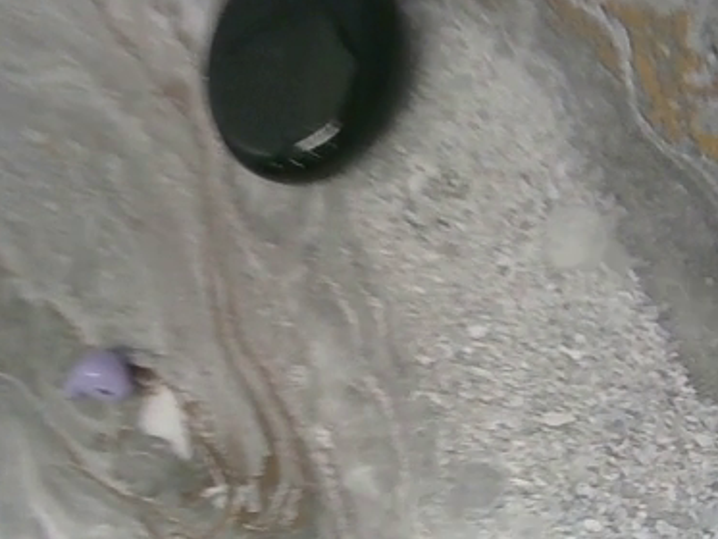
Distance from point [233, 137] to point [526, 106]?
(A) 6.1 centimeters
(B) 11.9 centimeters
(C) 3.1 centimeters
A
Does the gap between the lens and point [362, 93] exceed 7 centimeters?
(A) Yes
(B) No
A
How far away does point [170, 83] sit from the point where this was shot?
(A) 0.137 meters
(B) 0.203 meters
B
